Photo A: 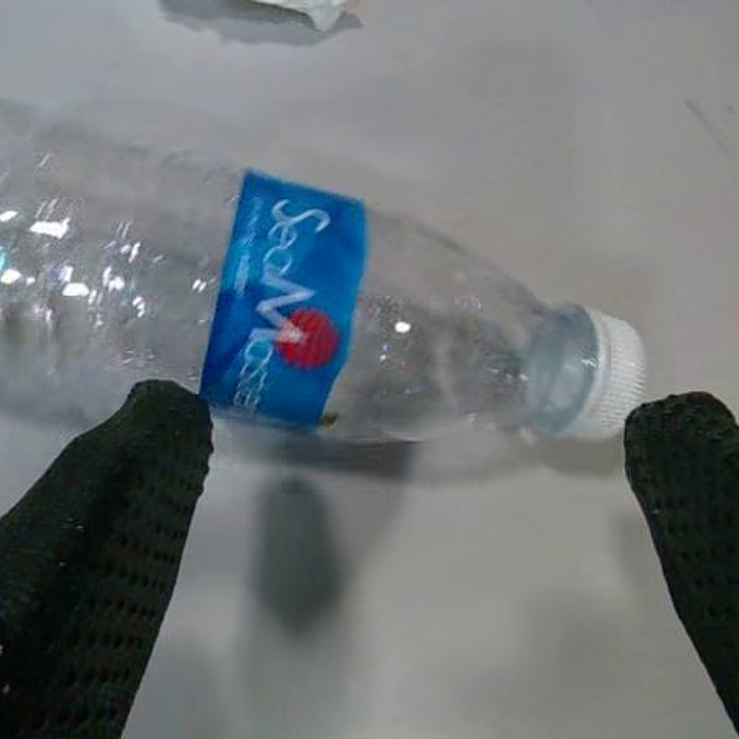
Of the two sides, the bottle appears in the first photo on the left.
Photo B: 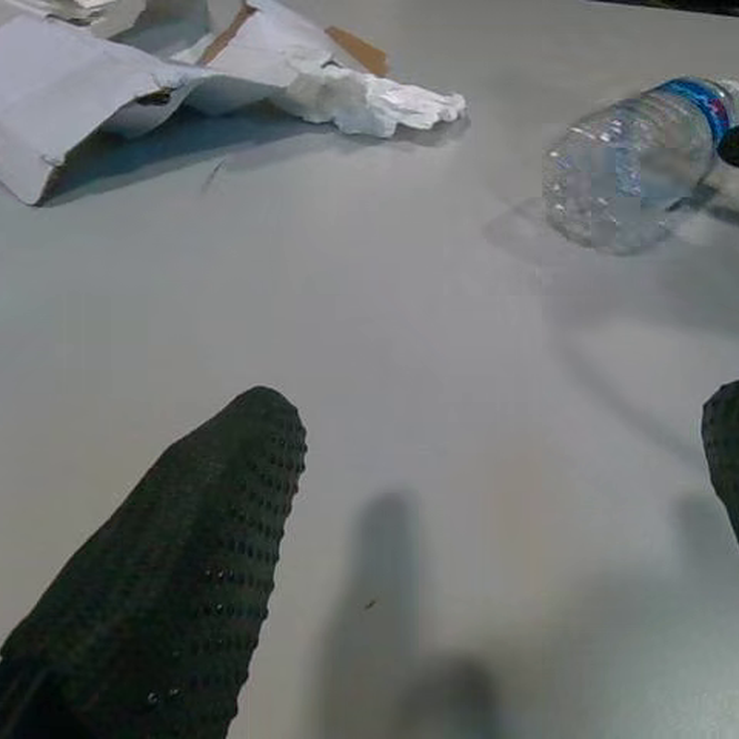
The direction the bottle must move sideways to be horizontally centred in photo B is left.
